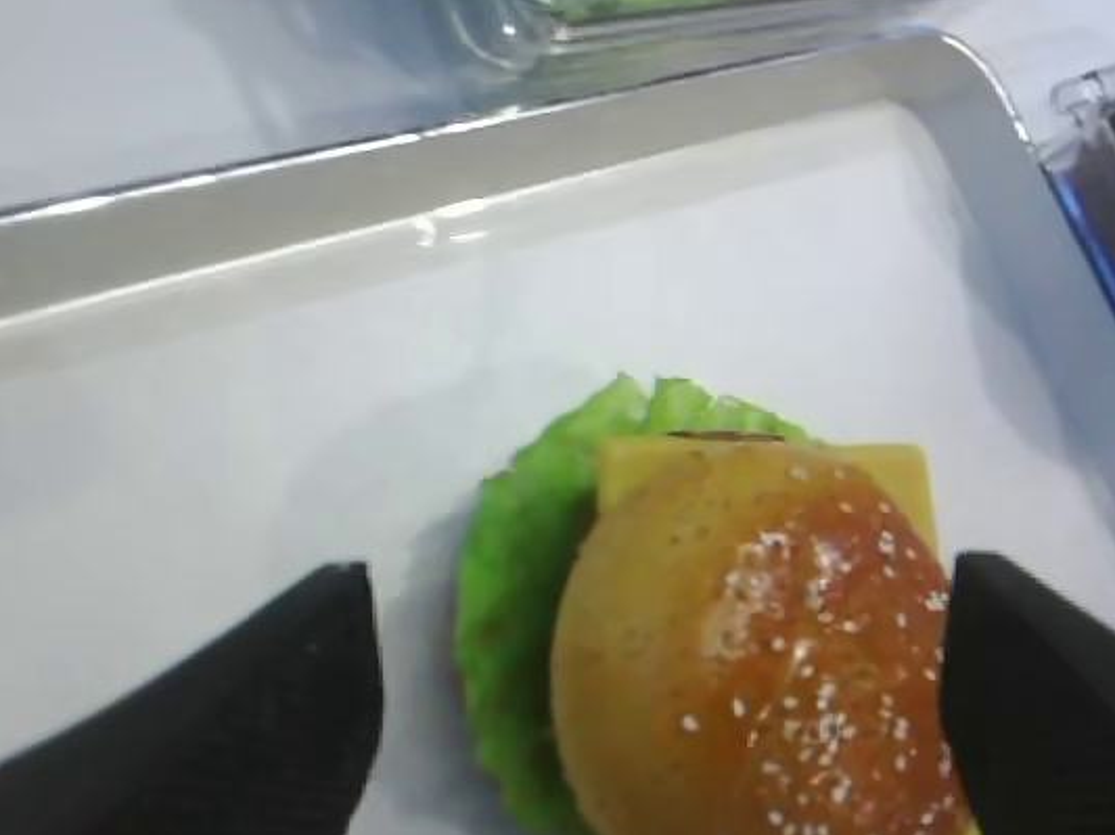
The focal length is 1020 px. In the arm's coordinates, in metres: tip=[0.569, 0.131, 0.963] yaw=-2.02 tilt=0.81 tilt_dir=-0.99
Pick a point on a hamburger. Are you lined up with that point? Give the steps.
Hamburger: at (752, 691)
Going straight down, the gripper lands at: (402, 707)
Gap right in the image ≈ 0.035 m
Gap up in the image ≈ 0.000 m
Image right, in the arm's axes = (cos(yaw), sin(yaw)) = (cos(-2.02), sin(-2.02)) = (-0.434, -0.901)
Image up, in the arm's axes = (-sin(yaw), cos(yaw)) = (0.901, -0.434)
Move = gap right × image right + gap up × image up = 0.035 × (-0.434, -0.901) + 0.000 × (0.901, -0.434) = (-0.015, -0.032) m
Goal = tip + move = (0.569, 0.131) + (-0.015, -0.032) = (0.554, 0.099) m
Distance to move = √((-0.015)² + (-0.032)²) = 0.035 m
Lined up (within 0.02 m)? 0.035 ≥ 0.02, so no
